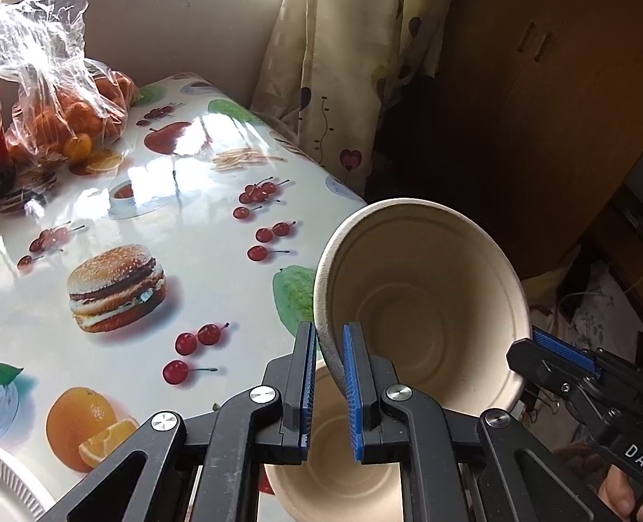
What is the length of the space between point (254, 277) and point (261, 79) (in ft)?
1.954

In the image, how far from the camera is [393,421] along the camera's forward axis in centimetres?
7.5

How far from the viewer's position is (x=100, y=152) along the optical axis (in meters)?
0.332

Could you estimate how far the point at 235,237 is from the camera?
1.011ft

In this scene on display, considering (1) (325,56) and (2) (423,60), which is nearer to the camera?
(1) (325,56)

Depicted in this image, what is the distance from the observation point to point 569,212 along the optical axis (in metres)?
0.662

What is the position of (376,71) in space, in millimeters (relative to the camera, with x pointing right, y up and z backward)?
(95, 330, -482)

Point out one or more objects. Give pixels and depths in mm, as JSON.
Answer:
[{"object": "table", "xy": [162, 192], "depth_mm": 318}, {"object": "beige paper bowl", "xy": [427, 312], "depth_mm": 190}, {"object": "curtain", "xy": [344, 31], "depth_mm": 436}]

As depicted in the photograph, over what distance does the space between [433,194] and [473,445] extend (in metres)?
0.995

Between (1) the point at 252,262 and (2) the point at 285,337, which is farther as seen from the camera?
(1) the point at 252,262

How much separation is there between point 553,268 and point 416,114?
64.7 cm

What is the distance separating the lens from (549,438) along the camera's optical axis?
56.5 cm

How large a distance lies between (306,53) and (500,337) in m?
0.512

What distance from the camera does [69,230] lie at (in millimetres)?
251

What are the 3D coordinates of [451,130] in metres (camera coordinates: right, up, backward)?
(0.388, 0.387, -0.842)

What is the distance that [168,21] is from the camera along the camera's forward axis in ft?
1.443

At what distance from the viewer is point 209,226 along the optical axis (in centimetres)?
30.8

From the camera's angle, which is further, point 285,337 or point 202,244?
point 202,244
